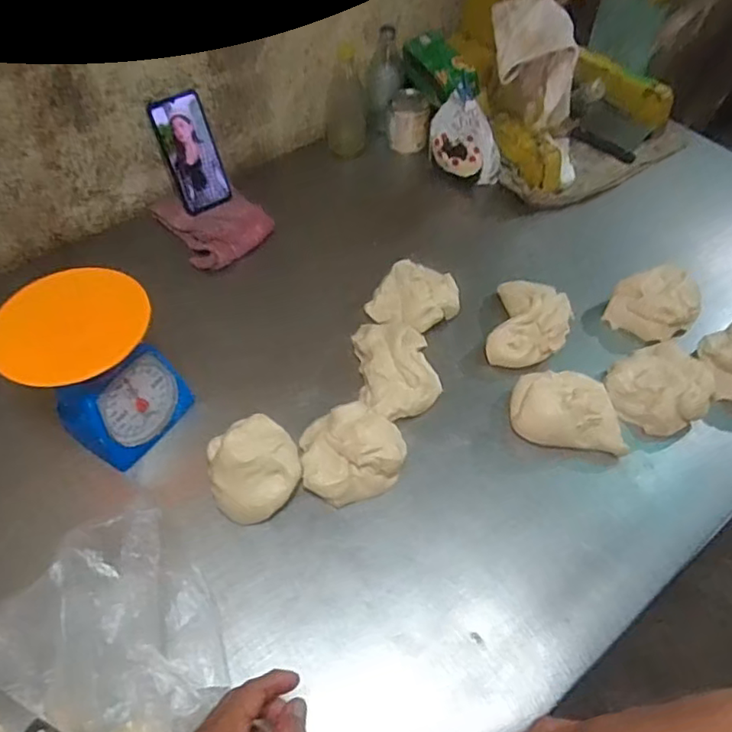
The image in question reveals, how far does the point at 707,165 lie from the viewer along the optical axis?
3.604 ft

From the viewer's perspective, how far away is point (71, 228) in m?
0.93

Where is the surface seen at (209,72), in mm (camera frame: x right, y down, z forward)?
(-235, -443, 914)

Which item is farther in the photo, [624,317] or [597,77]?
[597,77]

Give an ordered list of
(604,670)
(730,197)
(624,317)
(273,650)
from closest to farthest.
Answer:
(273,650) → (624,317) → (730,197) → (604,670)

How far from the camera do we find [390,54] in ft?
3.45

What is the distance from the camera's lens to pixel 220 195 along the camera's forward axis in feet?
3.25

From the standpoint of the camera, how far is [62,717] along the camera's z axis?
51.5cm

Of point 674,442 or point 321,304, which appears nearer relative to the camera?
point 674,442

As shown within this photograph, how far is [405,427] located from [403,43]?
77.1 cm

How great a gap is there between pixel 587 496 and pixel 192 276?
0.61m

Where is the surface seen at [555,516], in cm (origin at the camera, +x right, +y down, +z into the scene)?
(21.6, 17.2, 69.2)

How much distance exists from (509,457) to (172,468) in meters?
0.41

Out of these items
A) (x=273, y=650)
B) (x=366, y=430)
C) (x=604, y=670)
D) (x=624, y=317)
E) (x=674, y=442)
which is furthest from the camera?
(x=604, y=670)

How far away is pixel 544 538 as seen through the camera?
67.6 centimetres

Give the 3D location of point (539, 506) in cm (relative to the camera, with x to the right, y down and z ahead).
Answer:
(19.9, 16.2, 69.8)

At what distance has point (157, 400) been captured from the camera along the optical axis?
720mm

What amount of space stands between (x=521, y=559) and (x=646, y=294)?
41.6 cm

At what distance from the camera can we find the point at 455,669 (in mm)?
593

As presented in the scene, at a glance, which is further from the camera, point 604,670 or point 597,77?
point 604,670

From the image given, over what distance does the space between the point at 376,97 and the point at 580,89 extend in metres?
0.40

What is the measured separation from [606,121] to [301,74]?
1.922ft

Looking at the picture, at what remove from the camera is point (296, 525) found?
0.67 metres
